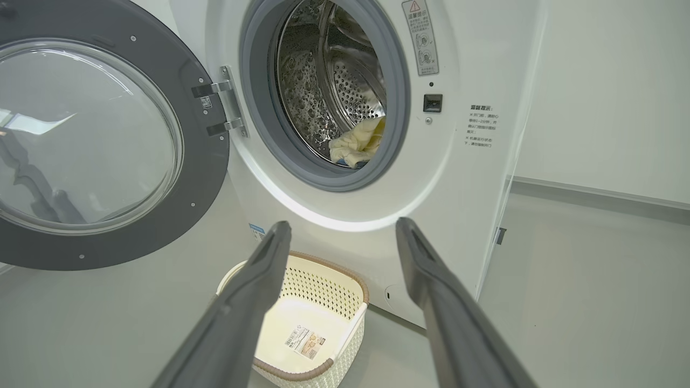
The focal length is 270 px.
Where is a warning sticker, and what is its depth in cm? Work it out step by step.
Location: (305, 341)
Edges: (290, 333), (319, 350)
Size in the image = sqrt((319 - 290)^2 + (350 - 333)^2) = 34 px
Real size: about 7.2 cm
Distance = focal length * real size / size in the image = 270 * 7.2 / 34 = 57.2 cm
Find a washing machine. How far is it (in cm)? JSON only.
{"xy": [144, 109], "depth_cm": 41.3}
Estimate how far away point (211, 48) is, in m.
0.463
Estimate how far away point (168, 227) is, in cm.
51.1
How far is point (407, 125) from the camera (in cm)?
35.4
